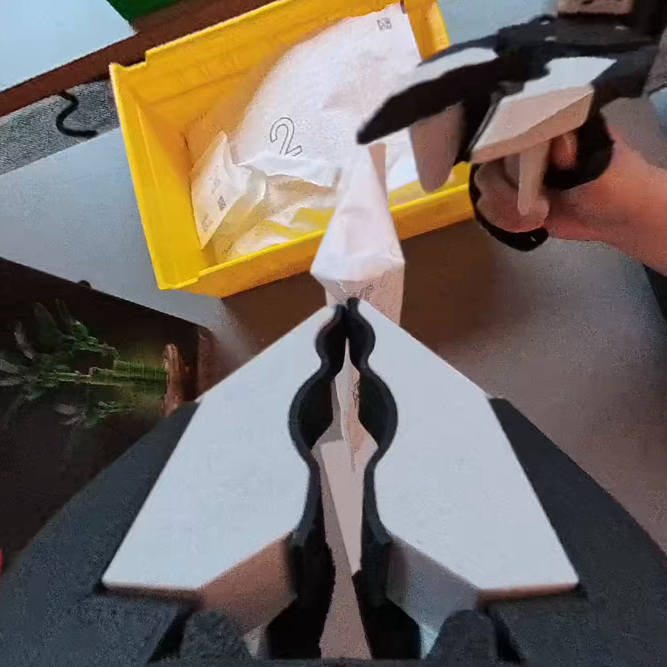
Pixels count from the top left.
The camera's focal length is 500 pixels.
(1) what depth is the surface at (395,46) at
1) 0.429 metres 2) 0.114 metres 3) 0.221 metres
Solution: 1)
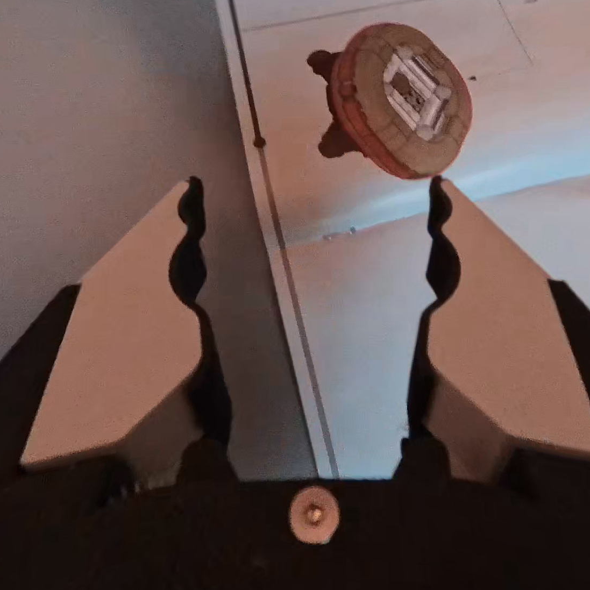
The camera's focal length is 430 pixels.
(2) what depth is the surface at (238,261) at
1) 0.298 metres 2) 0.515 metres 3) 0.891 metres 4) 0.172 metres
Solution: 4)
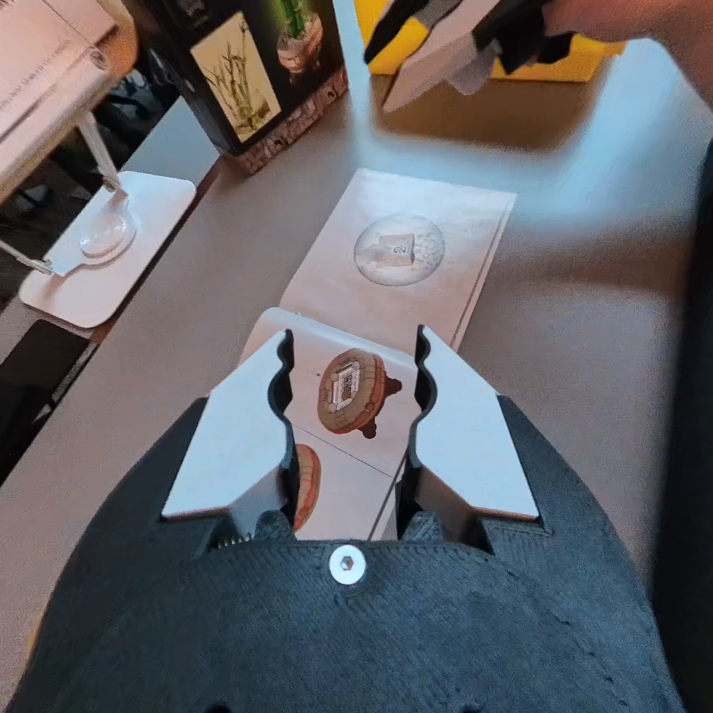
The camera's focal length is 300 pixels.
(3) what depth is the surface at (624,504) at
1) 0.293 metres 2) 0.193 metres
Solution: 2)
